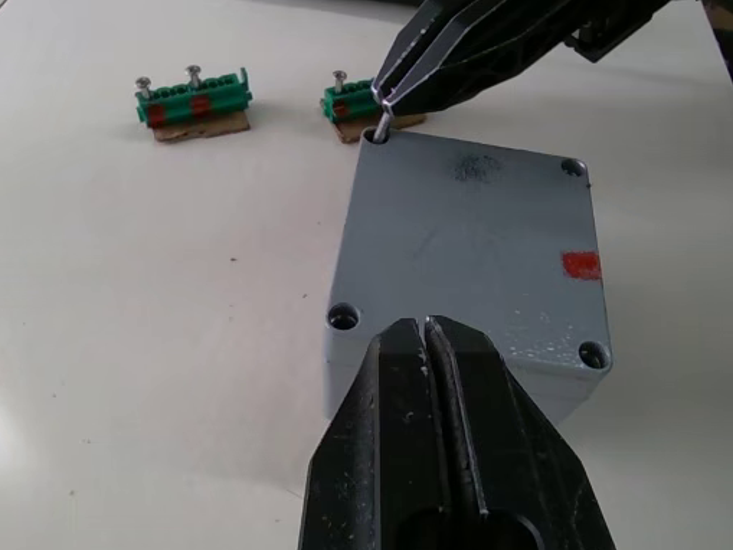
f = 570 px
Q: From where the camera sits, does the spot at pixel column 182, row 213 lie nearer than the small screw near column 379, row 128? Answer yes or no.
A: no
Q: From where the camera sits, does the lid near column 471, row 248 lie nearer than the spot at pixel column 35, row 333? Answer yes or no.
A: yes
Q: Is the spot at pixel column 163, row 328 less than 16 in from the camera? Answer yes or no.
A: yes
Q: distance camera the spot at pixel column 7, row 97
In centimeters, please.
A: 25.9
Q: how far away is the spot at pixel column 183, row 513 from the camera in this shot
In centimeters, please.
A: 16.2
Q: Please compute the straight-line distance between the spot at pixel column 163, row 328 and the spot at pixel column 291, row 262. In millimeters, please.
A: 52
